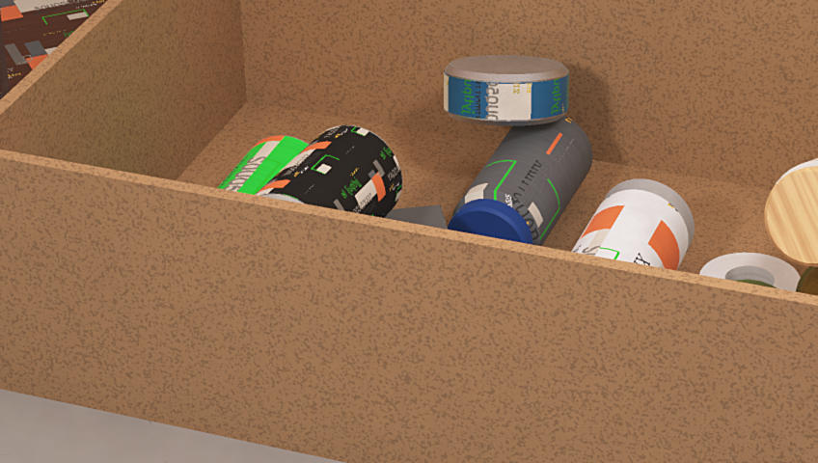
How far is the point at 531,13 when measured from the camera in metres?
1.775

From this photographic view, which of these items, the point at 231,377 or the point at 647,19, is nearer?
the point at 231,377

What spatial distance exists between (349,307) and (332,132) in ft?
0.556

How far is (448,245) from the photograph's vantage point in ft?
4.627

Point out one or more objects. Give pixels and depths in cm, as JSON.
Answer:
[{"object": "jar", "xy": [526, 183], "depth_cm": 167.4}]

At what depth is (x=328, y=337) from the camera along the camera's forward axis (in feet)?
4.837

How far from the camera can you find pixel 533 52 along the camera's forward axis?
1790 mm

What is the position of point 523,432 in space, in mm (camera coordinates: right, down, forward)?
(66, 115, 1457)

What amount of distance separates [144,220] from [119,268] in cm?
4.2

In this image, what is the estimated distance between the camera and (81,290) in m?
1.526

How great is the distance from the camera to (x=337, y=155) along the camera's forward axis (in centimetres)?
155.5

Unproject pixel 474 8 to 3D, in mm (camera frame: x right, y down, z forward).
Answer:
(46, -157, 1789)

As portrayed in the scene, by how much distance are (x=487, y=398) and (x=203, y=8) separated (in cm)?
46.8

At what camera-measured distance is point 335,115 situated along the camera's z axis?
6.164ft

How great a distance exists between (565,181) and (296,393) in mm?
296

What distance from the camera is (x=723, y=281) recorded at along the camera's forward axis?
1.365 metres

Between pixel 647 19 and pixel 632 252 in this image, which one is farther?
pixel 647 19

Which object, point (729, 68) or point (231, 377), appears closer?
point (231, 377)
